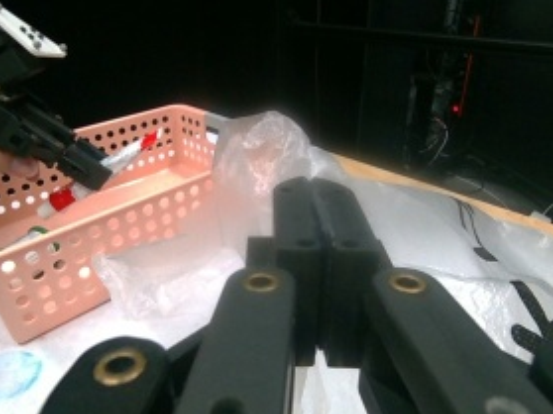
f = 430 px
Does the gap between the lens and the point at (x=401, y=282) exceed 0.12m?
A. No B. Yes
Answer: A. No
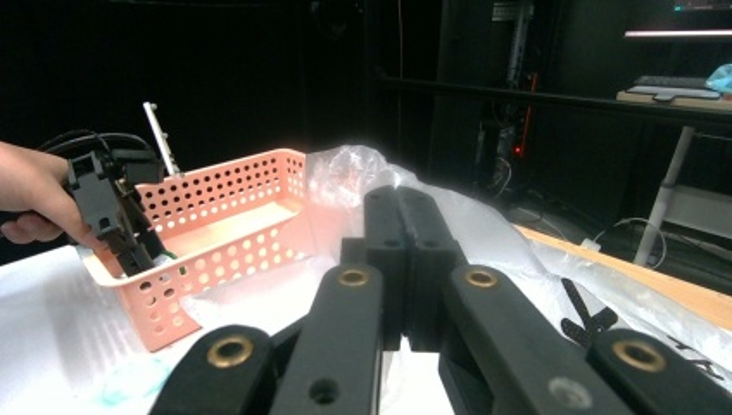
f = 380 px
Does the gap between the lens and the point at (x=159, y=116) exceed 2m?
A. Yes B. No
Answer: B. No
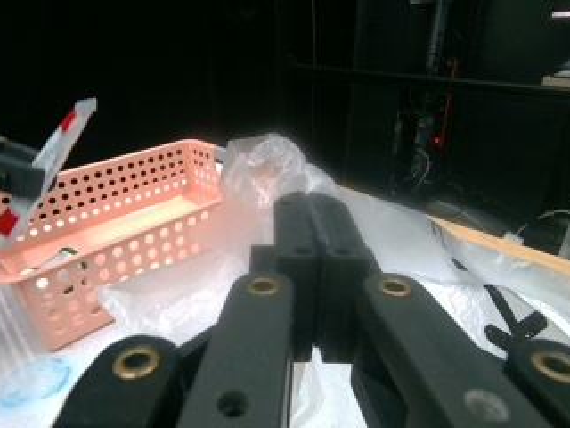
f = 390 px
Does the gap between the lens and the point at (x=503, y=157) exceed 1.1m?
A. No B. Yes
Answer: B. Yes
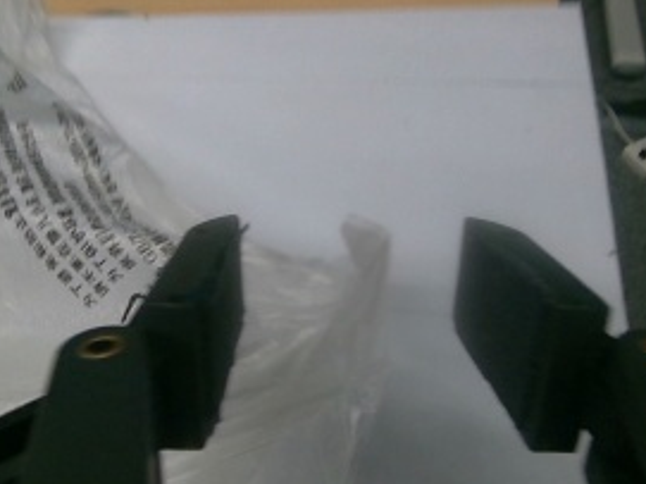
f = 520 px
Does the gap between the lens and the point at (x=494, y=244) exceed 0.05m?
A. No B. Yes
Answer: B. Yes
